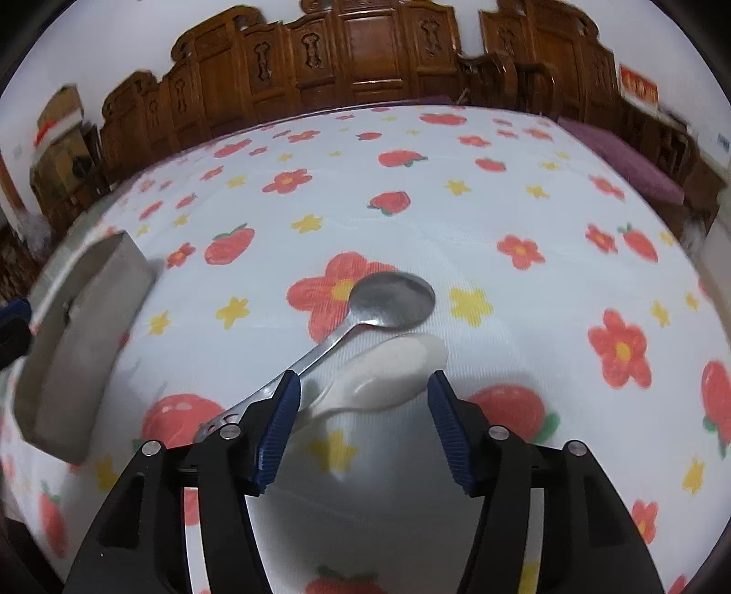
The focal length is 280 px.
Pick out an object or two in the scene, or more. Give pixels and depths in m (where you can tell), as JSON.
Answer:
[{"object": "white ceramic spoon", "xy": [393, 370], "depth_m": 0.129}, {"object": "metal spoon", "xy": [393, 298], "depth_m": 0.155}, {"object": "tray", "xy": [87, 320]}]

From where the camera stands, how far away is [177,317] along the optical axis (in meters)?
0.18

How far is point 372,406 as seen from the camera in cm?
12.4

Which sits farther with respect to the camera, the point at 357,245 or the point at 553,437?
the point at 357,245

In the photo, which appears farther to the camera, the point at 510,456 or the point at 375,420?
the point at 375,420

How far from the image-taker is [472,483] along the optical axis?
0.203 ft

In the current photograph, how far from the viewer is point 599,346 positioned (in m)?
0.12

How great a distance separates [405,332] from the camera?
0.15 metres

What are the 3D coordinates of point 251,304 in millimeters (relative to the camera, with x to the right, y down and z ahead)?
(-73, -3, 174)

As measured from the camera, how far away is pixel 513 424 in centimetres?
10.9

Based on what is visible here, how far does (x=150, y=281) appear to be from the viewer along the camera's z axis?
20.6 centimetres

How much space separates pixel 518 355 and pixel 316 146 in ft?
1.15

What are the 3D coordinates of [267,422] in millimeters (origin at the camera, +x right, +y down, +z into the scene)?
(-31, 37, 82)

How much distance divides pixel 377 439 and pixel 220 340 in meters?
0.11

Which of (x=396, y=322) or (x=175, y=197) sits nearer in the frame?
(x=396, y=322)

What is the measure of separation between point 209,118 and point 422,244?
1.40 m

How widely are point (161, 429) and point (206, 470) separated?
108 mm

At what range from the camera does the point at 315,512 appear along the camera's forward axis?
3.81 inches
